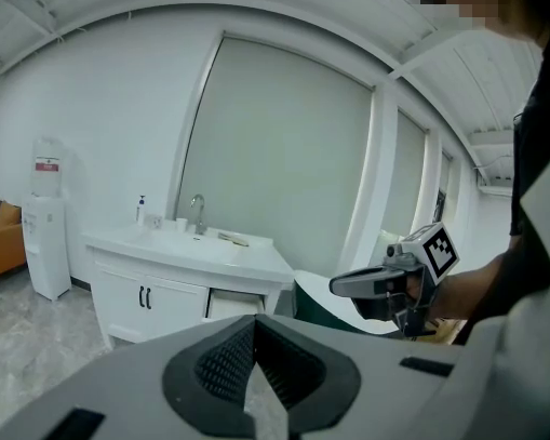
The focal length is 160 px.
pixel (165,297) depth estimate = 60.2 cm
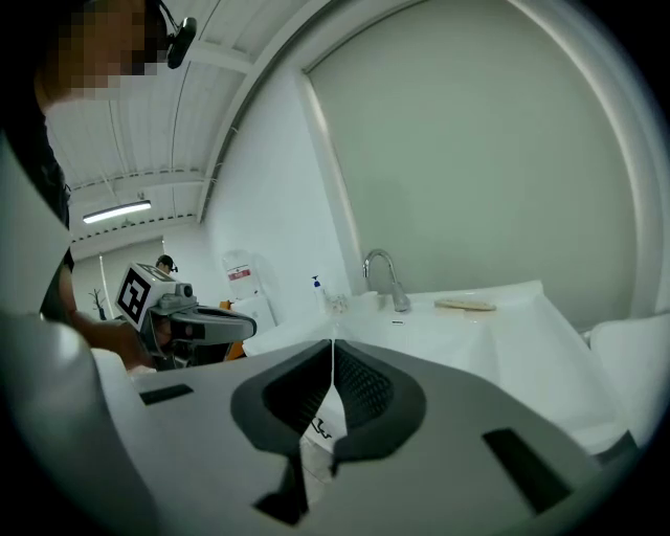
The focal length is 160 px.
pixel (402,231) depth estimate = 73.2 cm
